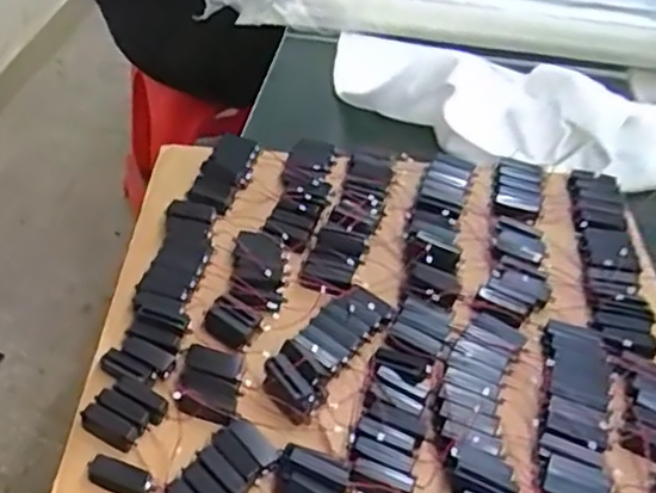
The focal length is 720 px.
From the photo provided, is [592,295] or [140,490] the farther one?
[592,295]

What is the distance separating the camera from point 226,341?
373 millimetres

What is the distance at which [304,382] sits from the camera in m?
0.34

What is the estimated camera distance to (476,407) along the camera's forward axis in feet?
1.18

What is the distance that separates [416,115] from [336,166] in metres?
0.09

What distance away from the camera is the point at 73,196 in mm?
1517

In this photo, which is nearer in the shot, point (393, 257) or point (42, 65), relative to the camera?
point (393, 257)

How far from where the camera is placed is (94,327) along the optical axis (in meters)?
1.31

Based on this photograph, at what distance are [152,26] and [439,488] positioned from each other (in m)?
0.91

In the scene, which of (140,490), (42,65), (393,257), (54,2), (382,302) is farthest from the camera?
(42,65)

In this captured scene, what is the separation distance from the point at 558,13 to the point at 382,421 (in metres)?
0.46

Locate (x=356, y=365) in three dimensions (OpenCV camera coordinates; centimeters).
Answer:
(1.3, 6.1, 37.1)

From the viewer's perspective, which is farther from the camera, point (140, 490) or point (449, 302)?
point (449, 302)

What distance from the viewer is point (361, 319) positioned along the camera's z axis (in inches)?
15.42

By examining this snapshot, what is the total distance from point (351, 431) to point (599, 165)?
285 mm

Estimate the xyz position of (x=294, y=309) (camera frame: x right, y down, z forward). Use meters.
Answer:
(-0.019, 0.035, 0.396)

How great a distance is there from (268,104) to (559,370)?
37.3 cm

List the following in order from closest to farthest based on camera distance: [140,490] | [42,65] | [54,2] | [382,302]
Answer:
1. [140,490]
2. [382,302]
3. [54,2]
4. [42,65]

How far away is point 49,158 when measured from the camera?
5.387 ft

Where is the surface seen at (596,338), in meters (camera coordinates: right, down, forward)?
(0.138, 0.049, 0.401)

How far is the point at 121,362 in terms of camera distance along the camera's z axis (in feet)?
1.15

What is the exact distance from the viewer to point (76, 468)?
31.2 centimetres

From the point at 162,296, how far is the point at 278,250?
0.08 metres
